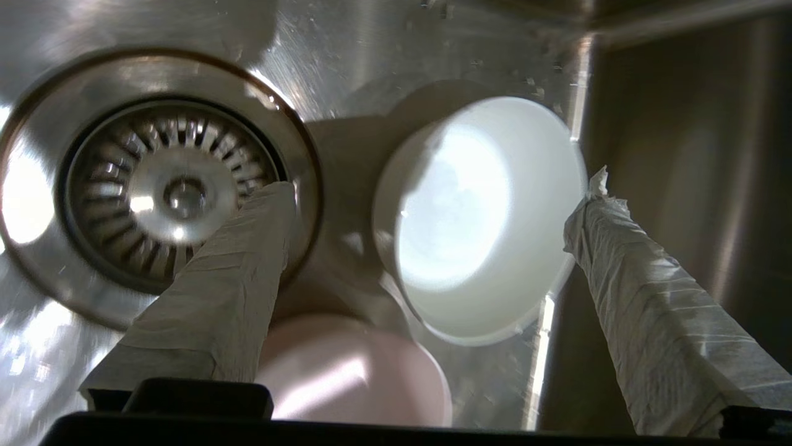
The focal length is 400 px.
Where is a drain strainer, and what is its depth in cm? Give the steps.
Position in the image: (171, 163)
Edge pixels: (84, 251), (228, 114)
Size in the image = sqrt((228 - 84)^2 + (251 - 114)^2) = 199 px
Actual size ≈ 8.0 cm
Distance from the camera = focal length * actual size / size in the image = 400 * 8.0 / 199 = 16.1 cm
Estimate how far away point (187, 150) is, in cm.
17.1
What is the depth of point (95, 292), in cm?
16.3
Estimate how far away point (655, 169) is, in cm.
23.2
